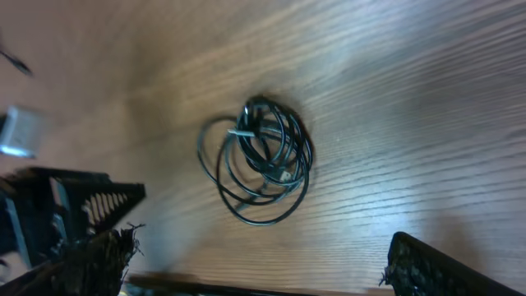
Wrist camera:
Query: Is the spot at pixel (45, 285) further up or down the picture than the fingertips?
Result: down
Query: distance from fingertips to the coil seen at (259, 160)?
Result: 21.0 centimeters
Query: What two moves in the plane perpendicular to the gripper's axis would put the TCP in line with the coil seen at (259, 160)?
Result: 0.3 centimeters left, 7.0 centimeters down
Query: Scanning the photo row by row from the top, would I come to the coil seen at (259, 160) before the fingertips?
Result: yes
